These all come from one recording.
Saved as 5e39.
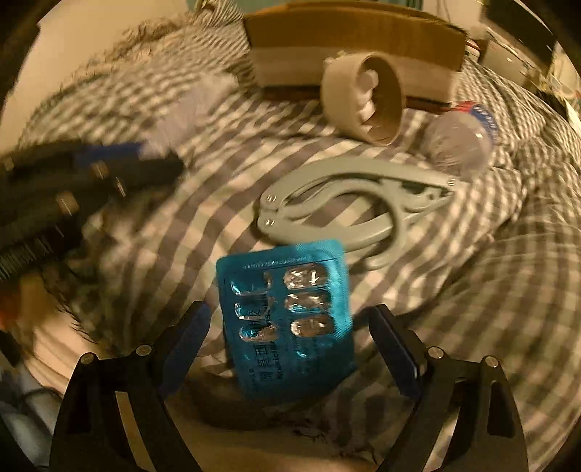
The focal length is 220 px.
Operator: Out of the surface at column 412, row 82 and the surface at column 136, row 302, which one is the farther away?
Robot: The surface at column 412, row 82.
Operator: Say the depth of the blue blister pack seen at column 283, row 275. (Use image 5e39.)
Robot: 4.4 inches.
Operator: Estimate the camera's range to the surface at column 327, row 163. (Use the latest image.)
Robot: 4.7 inches.
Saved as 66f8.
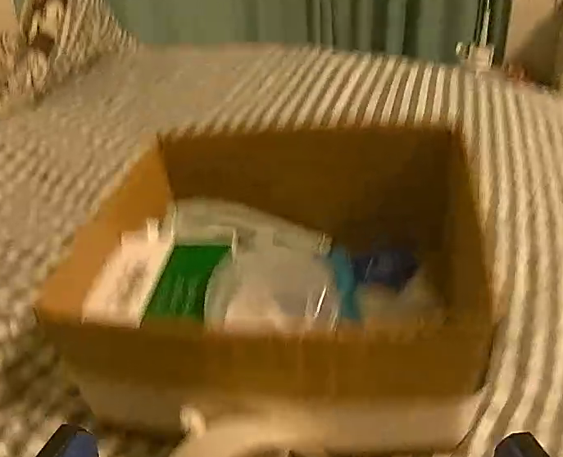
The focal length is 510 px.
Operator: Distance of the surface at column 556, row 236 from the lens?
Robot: 15.5 inches.
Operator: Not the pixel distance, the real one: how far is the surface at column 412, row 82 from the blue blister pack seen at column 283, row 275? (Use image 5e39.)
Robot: 8.5 inches.
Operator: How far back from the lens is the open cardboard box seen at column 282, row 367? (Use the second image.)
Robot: 8.1 inches.
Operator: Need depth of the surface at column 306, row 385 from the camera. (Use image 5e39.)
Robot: 4.2 inches.
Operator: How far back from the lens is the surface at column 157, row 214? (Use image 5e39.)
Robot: 4.9 inches.
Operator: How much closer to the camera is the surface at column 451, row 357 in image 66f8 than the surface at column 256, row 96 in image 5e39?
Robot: 1.2 inches.
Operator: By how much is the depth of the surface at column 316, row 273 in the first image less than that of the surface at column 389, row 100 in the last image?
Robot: 18.7 inches.
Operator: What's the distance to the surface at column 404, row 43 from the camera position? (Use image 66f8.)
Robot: 86.9 inches.
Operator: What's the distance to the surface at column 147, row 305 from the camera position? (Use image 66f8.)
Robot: 10.2 inches.
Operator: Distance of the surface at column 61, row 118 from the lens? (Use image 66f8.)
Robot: 23.0 inches.
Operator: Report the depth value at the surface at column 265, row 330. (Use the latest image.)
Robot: 7.8 inches.
